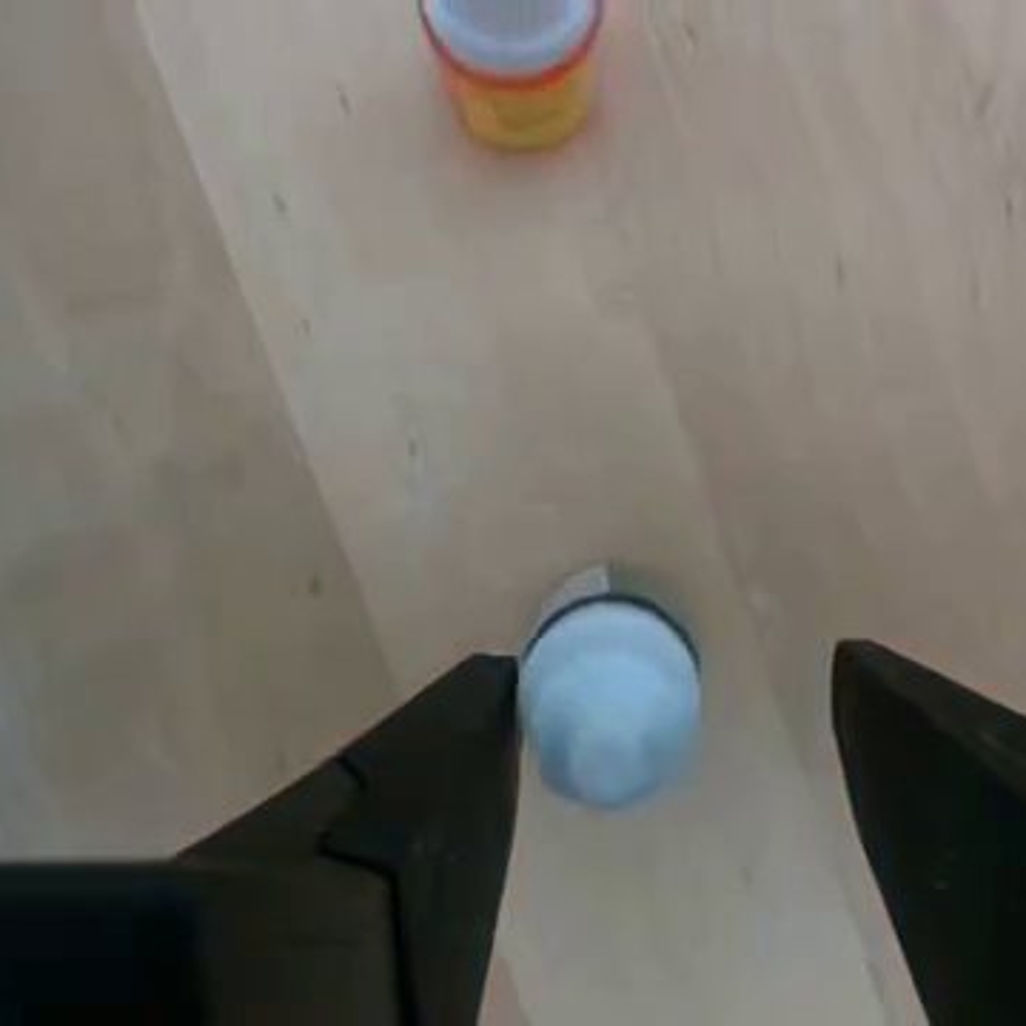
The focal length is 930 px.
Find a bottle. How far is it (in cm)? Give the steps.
Location: (608, 674)
Edges: (520, 688), (699, 688)
Size in the image = 699 - 520 = 179 px
Real size ≈ 1.8 cm
Depth = focal length × real size / size in the image = 930 × 1.8 / 179 = 9.4 cm
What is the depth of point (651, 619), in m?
0.096
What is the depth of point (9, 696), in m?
0.121
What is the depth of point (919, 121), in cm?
11.4
